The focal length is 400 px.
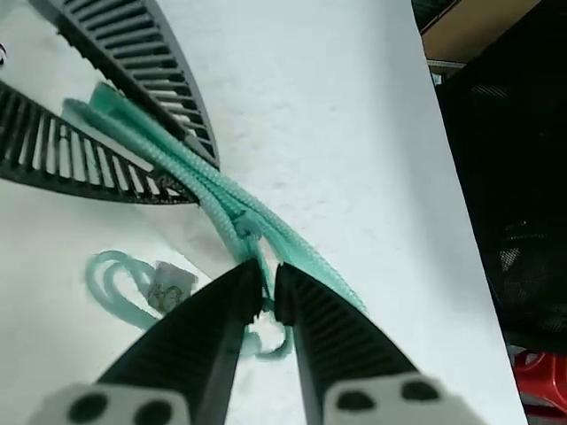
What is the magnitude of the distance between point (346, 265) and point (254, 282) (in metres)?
0.31

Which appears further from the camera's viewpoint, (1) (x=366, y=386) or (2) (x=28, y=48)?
(2) (x=28, y=48)

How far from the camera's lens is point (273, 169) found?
412 mm

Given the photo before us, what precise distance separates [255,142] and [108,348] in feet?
0.74

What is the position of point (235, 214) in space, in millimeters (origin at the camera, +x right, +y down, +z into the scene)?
(-20, 1, 138)

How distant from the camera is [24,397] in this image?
0.845 ft

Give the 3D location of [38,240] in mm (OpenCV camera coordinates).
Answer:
(-183, 20, 289)

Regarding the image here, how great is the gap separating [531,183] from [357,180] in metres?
0.25

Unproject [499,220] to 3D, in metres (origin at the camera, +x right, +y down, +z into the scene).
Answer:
(0.296, 0.010, 0.575)

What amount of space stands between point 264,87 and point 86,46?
0.33 m

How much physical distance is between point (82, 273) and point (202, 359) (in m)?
0.25

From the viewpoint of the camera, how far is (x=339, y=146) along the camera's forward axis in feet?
1.51

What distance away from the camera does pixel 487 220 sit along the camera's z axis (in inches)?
23.07

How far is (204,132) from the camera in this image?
0.457 feet

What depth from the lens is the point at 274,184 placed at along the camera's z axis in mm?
409

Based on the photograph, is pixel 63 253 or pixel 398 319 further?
pixel 398 319

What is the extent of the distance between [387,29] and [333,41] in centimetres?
9.9

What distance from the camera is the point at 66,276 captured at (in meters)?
0.29

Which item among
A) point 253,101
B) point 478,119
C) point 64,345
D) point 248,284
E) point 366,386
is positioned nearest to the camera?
point 366,386

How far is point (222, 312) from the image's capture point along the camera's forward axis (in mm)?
109

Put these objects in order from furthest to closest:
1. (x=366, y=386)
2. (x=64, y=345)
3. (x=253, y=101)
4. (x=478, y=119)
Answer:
(x=478, y=119)
(x=253, y=101)
(x=64, y=345)
(x=366, y=386)

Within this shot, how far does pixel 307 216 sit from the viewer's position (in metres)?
0.42

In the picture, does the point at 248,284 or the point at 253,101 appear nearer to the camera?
the point at 248,284
